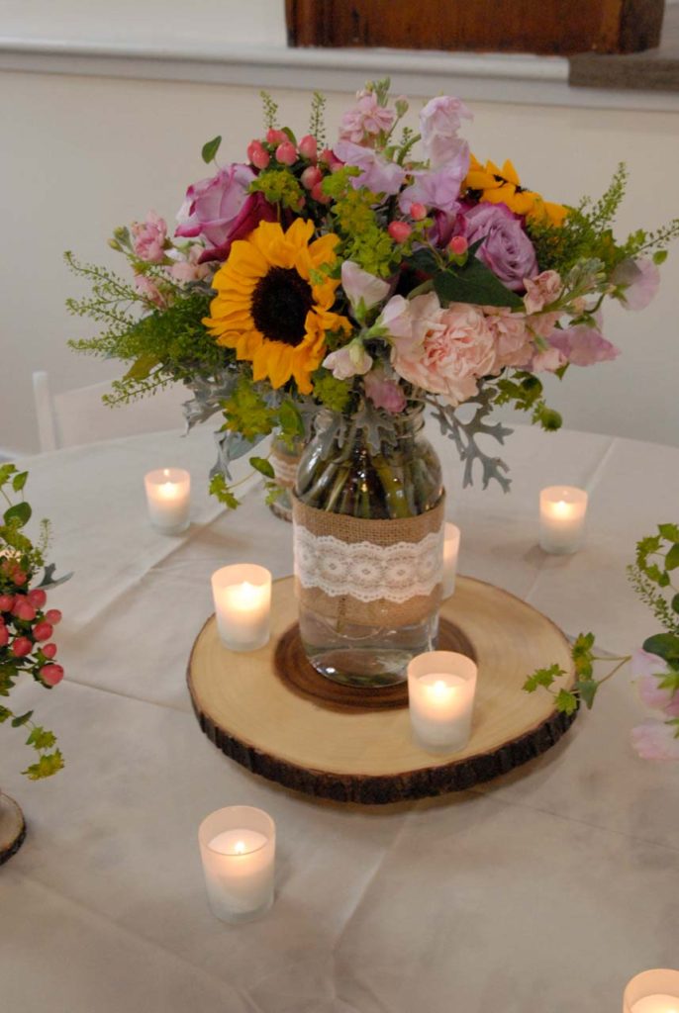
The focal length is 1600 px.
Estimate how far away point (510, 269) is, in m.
1.035
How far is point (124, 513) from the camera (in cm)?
150.5
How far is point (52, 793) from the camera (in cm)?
112.8
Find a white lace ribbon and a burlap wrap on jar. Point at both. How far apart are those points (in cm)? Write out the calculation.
White lace ribbon: pixel (368, 566), depth ≈ 116.2 cm
Burlap wrap on jar: pixel (369, 566), depth ≈ 116.2 cm
Difference across the image ≈ 0.1 cm
Depth difference = 116.2 − 116.2 = 0.0 cm
Straight-line distance = √(difference across the image² + depth difference²) = √(0.1² + 0.0²) = 0.1 cm
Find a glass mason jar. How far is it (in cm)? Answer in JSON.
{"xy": [369, 548], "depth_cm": 115.8}
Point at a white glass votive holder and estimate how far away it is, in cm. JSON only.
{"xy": [239, 862], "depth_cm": 100.3}
